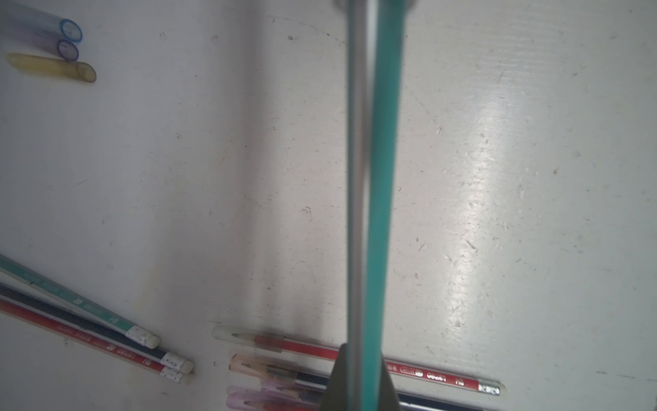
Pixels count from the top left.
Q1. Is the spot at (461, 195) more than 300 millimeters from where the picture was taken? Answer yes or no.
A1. No.

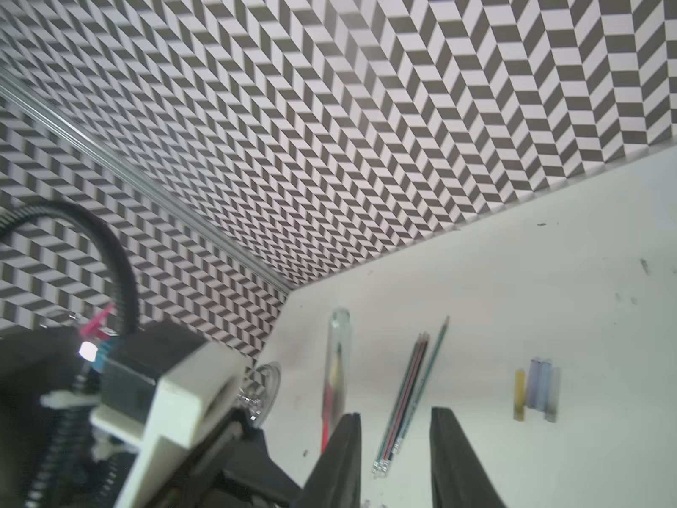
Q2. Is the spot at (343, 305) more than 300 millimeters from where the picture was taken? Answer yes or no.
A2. Yes.

